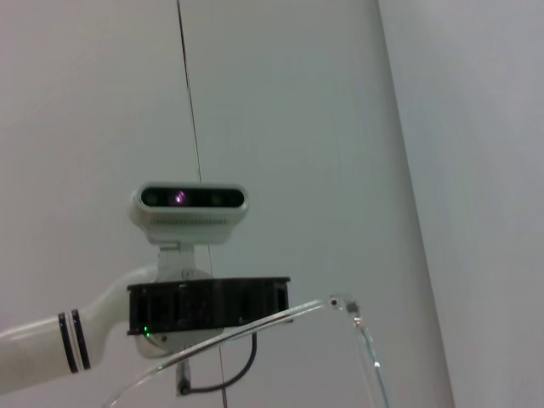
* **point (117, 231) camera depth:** 812 millimeters.
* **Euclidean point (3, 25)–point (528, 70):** 771 millimeters.
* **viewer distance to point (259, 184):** 868 millimeters.
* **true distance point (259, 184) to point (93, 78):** 317 millimeters.
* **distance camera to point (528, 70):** 639 millimeters.
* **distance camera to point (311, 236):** 876 millimeters.
